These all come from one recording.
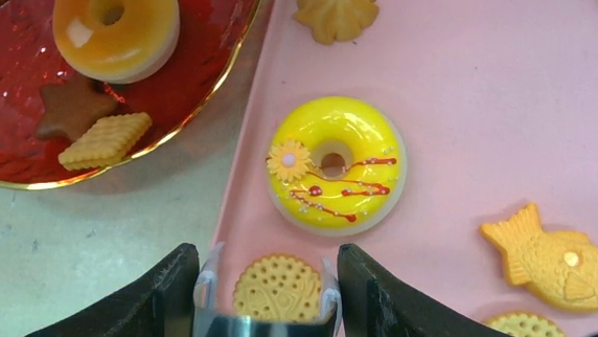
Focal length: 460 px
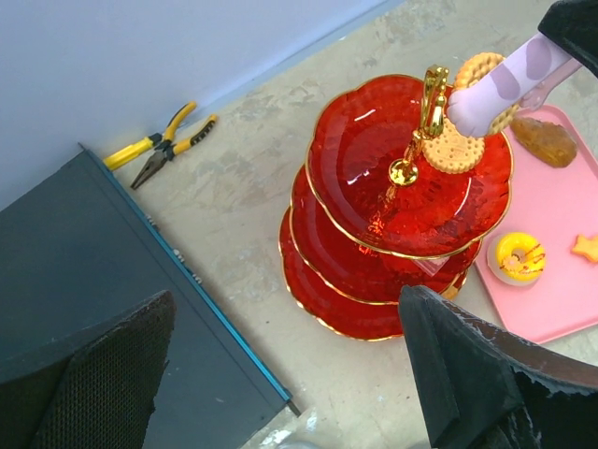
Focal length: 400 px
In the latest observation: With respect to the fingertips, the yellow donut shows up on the right side of the frame.
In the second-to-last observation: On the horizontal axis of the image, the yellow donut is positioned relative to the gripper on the left.
